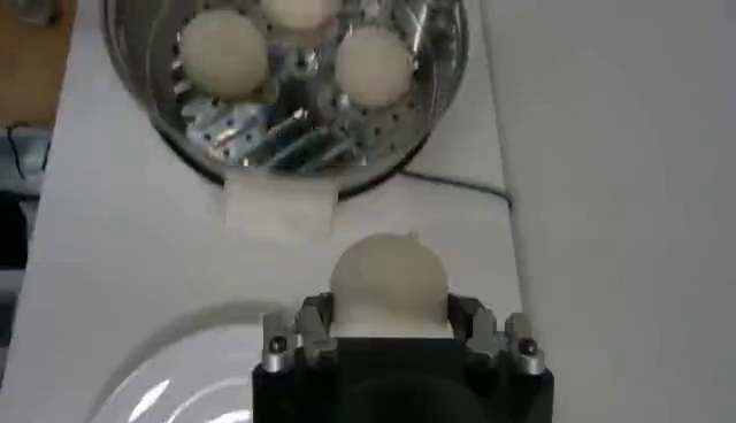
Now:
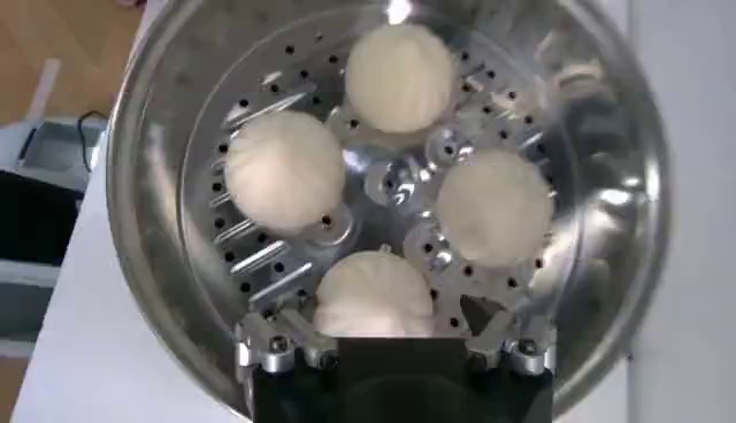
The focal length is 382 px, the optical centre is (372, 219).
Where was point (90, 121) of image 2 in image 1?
[18, 131]
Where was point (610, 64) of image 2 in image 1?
out of view
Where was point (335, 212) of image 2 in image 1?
[264, 83]
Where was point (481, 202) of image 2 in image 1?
[359, 55]
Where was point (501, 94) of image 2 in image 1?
[371, 3]
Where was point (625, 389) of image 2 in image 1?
[512, 230]
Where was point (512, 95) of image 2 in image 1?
[378, 1]
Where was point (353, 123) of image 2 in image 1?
[269, 27]
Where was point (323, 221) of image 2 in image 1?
[257, 91]
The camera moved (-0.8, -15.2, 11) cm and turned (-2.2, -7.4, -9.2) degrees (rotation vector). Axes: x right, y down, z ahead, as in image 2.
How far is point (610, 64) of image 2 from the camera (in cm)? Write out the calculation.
Same point in image 1: out of view, so can't triangulate
Estimated depth ≈ 22.1 cm
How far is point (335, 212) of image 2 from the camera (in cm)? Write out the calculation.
Same point in image 1: (264, 83)
Lens distortion: small
Without the rotation = (264, 83) rotated by (2.2, 7.4, 9.2) degrees = (338, 58)
Disparity in y = 58 - 212 = -154 px
Pixels from centre = 58 - 219 = -161 px
Depth = (focal length · move down - pixels from centre · move ahead) / disparity = (382 · (-15.2) - (-161) · 11) / (-154) = (-5806.4 - (-1771)) / (-154) = -4035.4 / (-154) = 26.2 cm
